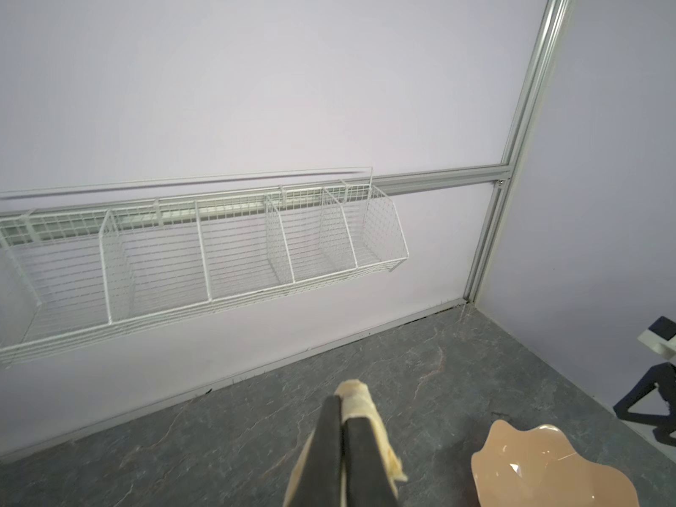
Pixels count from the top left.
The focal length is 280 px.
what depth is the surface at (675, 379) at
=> 13.2 inches
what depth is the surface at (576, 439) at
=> 22.1 inches
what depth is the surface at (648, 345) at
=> 15.9 inches
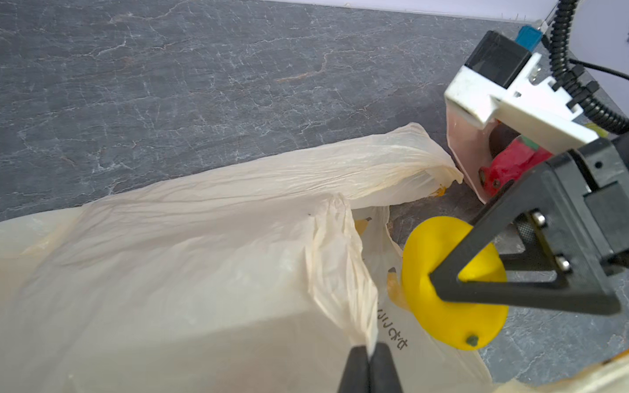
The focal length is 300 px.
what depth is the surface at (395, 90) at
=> 18.5 inches
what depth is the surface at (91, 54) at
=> 17.1 inches
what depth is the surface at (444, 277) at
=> 6.1 inches
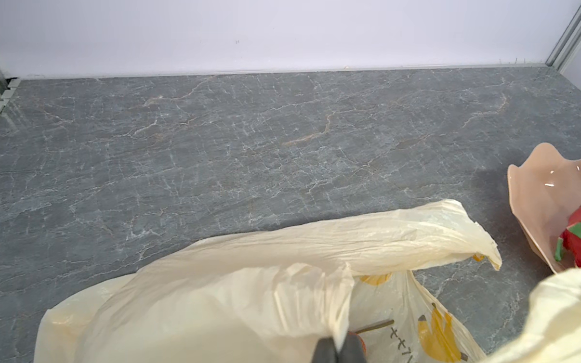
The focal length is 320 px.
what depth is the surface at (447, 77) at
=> 26.2 inches
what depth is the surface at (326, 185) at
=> 18.3 inches
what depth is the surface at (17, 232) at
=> 16.2 inches
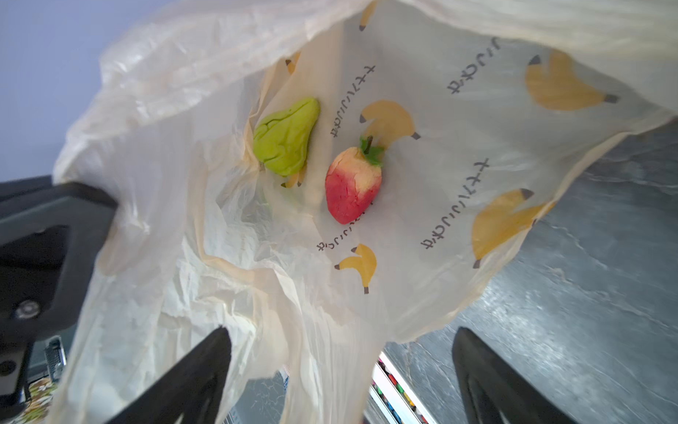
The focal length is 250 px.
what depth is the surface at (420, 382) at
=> 10.0 inches
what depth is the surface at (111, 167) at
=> 3.5 inches
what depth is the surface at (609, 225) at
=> 6.0 inches
